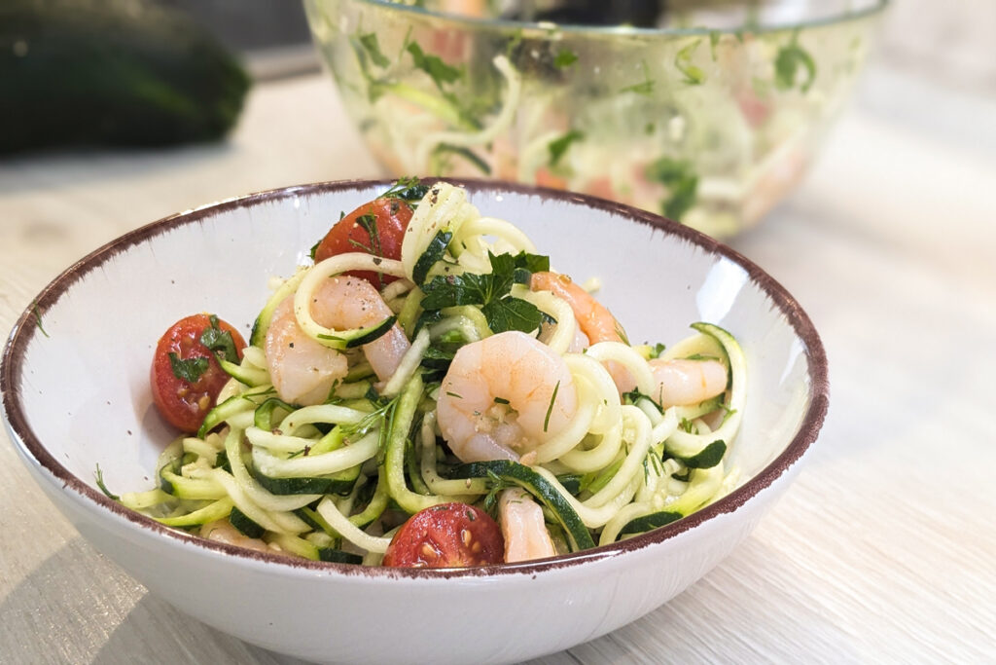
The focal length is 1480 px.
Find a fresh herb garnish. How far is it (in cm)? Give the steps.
Position in the image: (491, 291)
Opposite edges: (422, 298), (549, 268)
Size in the image = sqrt((549 - 422)^2 + (298 - 268)^2) = 130 px
Actual size: about 3.3 cm
Distance = focal length * actual size / size in the image = 1480 * 3.3 / 130 = 37.6 cm
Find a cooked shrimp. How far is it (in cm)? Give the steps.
Position in the image: (504, 398)
Opposite edges: (441, 429), (566, 366)
Size in the image = sqrt((566 - 441)^2 + (429 - 366)^2) = 140 px
Actual size: about 3.4 cm
Distance = focal length * actual size / size in the image = 1480 * 3.4 / 140 = 35.9 cm
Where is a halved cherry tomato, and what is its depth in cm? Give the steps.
Position in the image: (446, 539)
Opposite edges: (387, 546), (500, 534)
Size in the image = sqrt((500 - 387)^2 + (546 - 534)^2) = 114 px
Actual size: about 2.6 cm
Distance = focal length * actual size / size in the image = 1480 * 2.6 / 114 = 33.8 cm
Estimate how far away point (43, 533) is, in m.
0.382
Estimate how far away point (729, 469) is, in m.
0.386
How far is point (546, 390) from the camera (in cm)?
35.2
